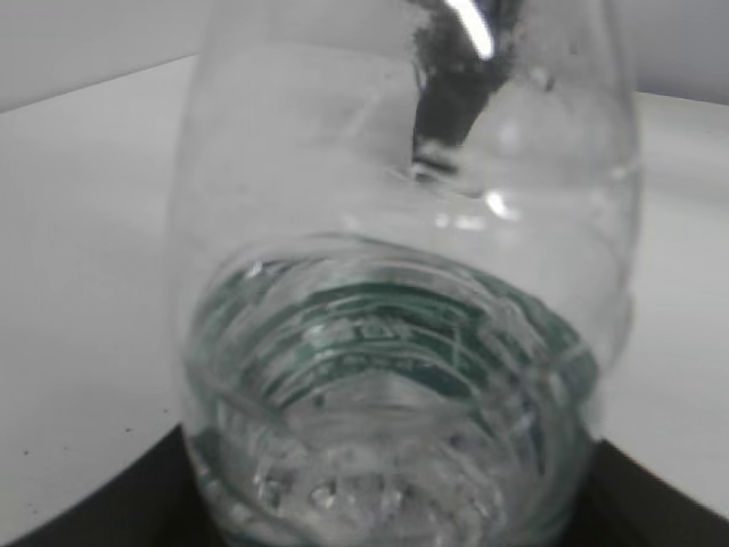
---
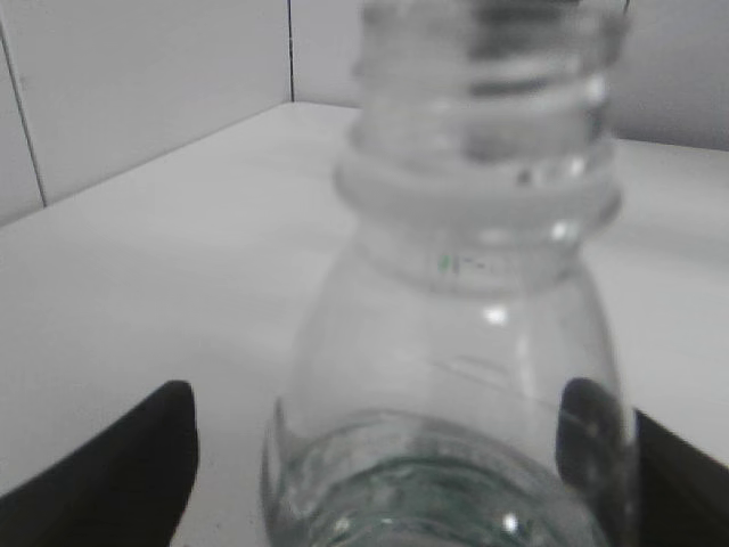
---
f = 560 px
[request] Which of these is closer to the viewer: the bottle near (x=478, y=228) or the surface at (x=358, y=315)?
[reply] The surface at (x=358, y=315) is nearer.
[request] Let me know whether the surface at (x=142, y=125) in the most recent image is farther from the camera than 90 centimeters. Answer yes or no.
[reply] No.
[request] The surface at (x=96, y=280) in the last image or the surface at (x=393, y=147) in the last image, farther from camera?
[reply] I'd go with the surface at (x=393, y=147) in the last image.
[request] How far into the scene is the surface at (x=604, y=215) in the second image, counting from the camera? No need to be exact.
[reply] It's roughly 44 centimeters from the lens.
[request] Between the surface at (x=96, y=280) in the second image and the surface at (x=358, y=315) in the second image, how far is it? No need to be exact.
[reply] Roughly 16 centimeters.
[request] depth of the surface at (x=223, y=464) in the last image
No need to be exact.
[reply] Depth: 23 centimeters.
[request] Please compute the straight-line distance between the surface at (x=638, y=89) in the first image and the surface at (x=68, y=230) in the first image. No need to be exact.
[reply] About 58 centimeters.
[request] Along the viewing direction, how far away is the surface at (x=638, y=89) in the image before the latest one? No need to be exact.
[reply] Around 62 centimeters.
